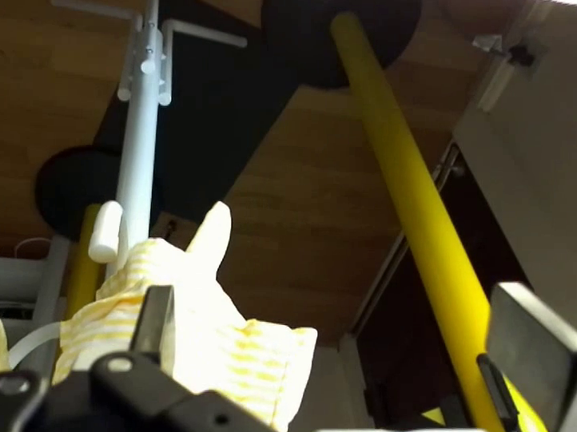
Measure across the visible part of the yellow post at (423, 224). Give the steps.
Physical size ≈ 6.3 cm
Opposite edges: (403, 232), (447, 216)
Size in the image = sqrt((447 - 403)^2 + (232 - 216)^2) = 47 px
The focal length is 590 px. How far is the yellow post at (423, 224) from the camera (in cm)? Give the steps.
Distance from the camera = focal length * physical size / size in the image = 590 * 6.3 / 47 = 79.1 cm
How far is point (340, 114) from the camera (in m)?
1.516
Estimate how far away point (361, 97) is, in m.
1.054
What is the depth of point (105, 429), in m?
0.112
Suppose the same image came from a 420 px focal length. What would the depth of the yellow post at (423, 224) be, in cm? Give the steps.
Distance from the camera = focal length * physical size / size in the image = 420 * 6.3 / 47 = 56.3 cm
